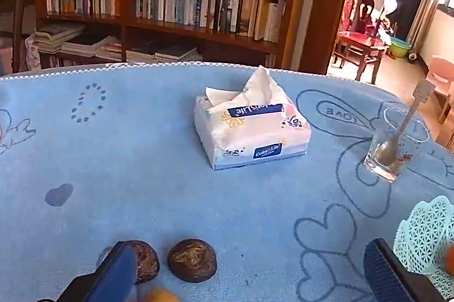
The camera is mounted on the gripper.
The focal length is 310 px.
Vertical direction of the dark brown round fruit @ column 193, row 260 from the tissue pack @ column 254, row 124 in the frame: down
the dark brown round fruit @ column 193, row 260 is the destination; in depth from the camera, the tissue pack @ column 254, row 124 goes closer
